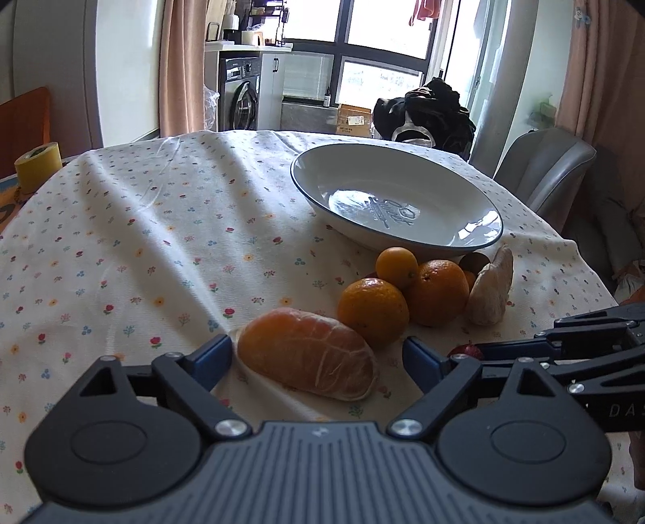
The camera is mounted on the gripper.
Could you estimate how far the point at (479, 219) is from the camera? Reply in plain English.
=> The depth of the point at (479, 219) is 26.3 cm.
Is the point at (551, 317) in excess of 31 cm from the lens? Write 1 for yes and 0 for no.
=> 0
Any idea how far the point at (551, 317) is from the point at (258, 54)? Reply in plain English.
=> The distance separating the point at (551, 317) and the point at (258, 54) is roughly 213.0 cm.
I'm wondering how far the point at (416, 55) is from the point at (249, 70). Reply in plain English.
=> The point at (249, 70) and the point at (416, 55) are 153.9 cm apart.
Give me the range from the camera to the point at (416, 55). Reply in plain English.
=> From the lens, the point at (416, 55) is about 205.6 cm away.
